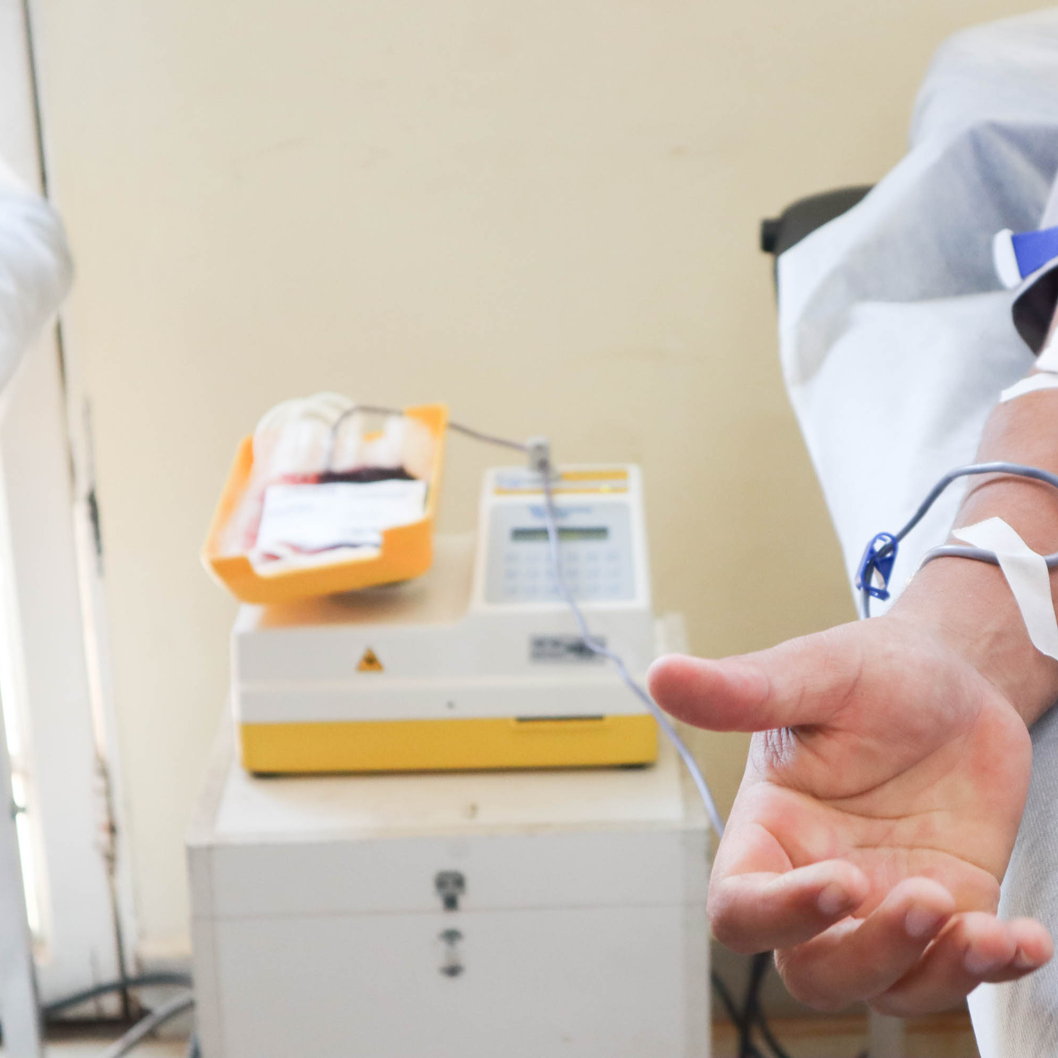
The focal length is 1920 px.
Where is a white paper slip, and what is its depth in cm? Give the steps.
Pixel: (336, 514)
Opposite edges: (260, 527), (423, 500)
Span in the image = √((423 − 260)² + (527 − 500)²) = 165 px
Physical span ≈ 11.4 cm
Distance = focal length × physical span / span in the image = 1920 × 11.4 / 165 = 132.7 cm
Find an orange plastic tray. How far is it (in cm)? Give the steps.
Pixel: (339, 573)
Opposite edges: (212, 573), (435, 503)
Span in the image = √((435 − 212)² + (573 − 503)²) = 234 px
Physical span ≈ 15.5 cm
Distance = focal length × physical span / span in the image = 1920 × 15.5 / 234 = 127.2 cm
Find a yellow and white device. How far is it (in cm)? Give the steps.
Pixel: (465, 646)
Opposite edges: (239, 728), (649, 579)
Span in the image = √((649 − 239)² + (728 − 579)²) = 436 px
Physical span ≈ 30.2 cm
Distance = focal length × physical span / span in the image = 1920 × 30.2 / 436 = 133.0 cm
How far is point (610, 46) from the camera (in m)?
1.590
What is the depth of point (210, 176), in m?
1.581
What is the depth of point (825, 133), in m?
1.634
